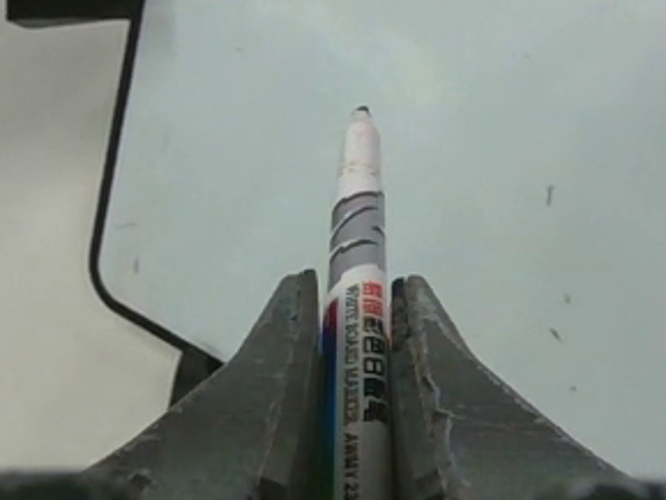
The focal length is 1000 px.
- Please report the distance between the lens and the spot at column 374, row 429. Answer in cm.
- Maybe 11.4 cm.
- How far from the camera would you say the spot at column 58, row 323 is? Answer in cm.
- Somewhere near 46.9 cm.
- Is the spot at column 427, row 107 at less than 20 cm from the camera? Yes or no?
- No
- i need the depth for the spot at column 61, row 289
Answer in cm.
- The camera is 48.0 cm from the spot at column 61, row 289.
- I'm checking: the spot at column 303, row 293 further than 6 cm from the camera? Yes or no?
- Yes
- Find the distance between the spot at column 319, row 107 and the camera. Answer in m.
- Its depth is about 0.368 m.
